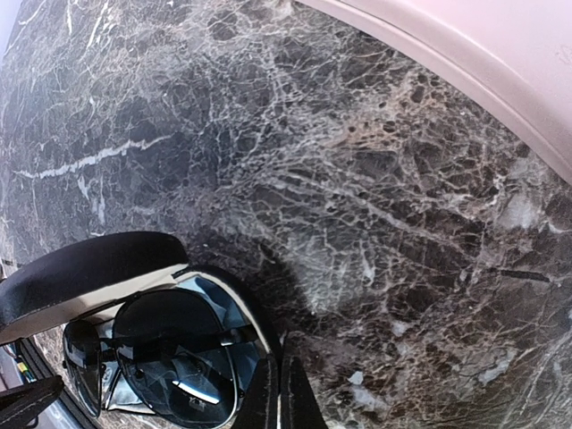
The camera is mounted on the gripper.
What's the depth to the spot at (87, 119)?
Estimated at 16.6 centimeters.

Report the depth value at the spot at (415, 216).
It's 8.6 centimeters away.

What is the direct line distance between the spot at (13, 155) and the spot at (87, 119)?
Close to 19.8 centimeters.

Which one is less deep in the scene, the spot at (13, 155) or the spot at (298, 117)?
That would be the spot at (298, 117).

